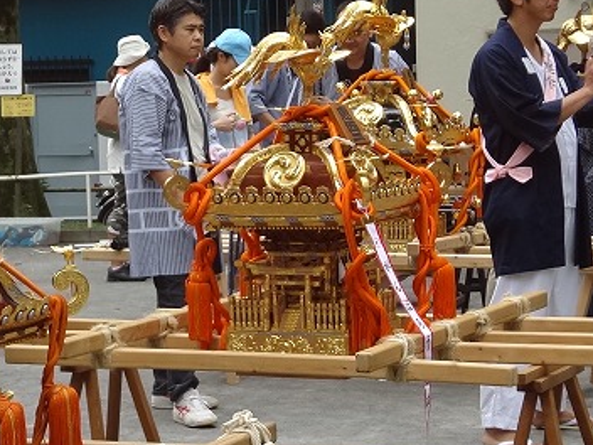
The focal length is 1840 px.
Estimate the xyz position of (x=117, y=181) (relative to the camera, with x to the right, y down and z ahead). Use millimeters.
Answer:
(-1391, -321, 14239)

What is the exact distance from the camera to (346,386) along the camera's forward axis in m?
8.85

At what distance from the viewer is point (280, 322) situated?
539 cm

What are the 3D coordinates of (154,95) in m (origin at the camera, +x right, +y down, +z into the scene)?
(-0.57, -0.51, 7.38)

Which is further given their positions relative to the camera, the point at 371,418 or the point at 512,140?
the point at 371,418

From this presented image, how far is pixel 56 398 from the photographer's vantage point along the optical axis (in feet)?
12.7

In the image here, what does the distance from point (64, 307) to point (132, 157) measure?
3452 mm

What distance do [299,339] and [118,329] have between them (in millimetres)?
531

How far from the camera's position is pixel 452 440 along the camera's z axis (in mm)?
7375

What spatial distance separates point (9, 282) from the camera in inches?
155

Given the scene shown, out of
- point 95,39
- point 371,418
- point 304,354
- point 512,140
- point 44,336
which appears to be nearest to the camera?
point 44,336

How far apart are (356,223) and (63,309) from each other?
4.61ft

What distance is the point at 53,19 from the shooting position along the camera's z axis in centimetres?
2144

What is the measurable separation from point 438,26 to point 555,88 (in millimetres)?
13468

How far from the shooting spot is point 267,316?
17.7 ft

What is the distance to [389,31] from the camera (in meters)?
7.14

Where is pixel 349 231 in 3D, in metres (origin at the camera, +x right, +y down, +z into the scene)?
(0.15, 0.03, 5.19)

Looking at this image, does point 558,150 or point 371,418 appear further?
point 371,418

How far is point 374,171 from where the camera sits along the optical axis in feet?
17.9

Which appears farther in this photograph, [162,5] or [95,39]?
[95,39]

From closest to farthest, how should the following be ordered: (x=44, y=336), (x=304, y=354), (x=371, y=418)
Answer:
(x=44, y=336), (x=304, y=354), (x=371, y=418)

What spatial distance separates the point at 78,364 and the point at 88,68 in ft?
53.1

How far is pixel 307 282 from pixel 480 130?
62.4 inches
